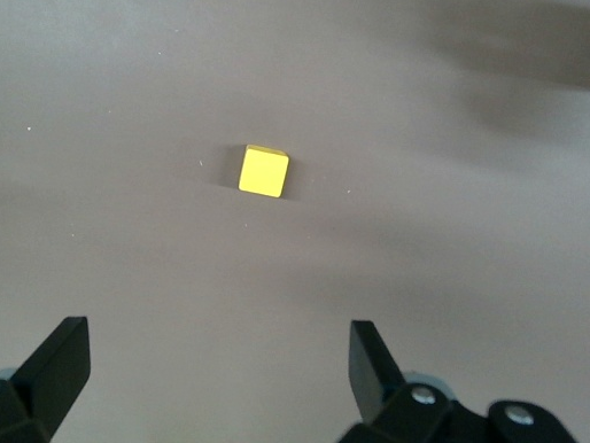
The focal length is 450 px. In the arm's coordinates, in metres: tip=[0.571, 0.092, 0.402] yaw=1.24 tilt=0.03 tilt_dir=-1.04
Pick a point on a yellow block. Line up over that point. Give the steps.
Yellow block: pixel (264, 164)
Where the gripper would land: (246, 178)
Offset right in the image ≈ 0.022 m
Offset up in the image ≈ 0.016 m
Image right, in the arm's axes = (cos(yaw), sin(yaw)) = (cos(1.24), sin(1.24)) = (0.325, 0.946)
Image up, in the arm's axes = (-sin(yaw), cos(yaw)) = (-0.946, 0.325)
Move = offset right × image right + offset up × image up = 0.022 × (0.325, 0.946) + 0.016 × (-0.946, 0.325) = (-0.008, 0.026) m
New position = tip + move = (0.571, 0.092) + (-0.008, 0.026) = (0.563, 0.118) m
Length of the move = √((-0.008)² + 0.026²) = 0.027 m
Lined up before moving (within 0.02 m)? 0.027 ≥ 0.02, so no
